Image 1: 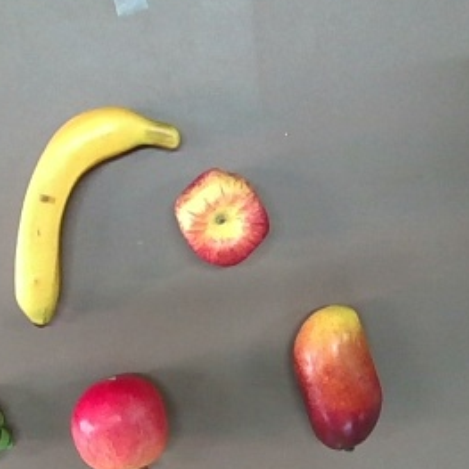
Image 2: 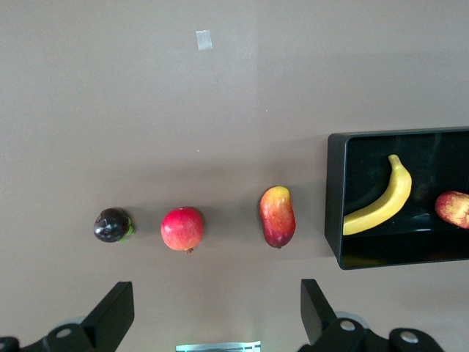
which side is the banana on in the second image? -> right
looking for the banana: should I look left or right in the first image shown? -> left
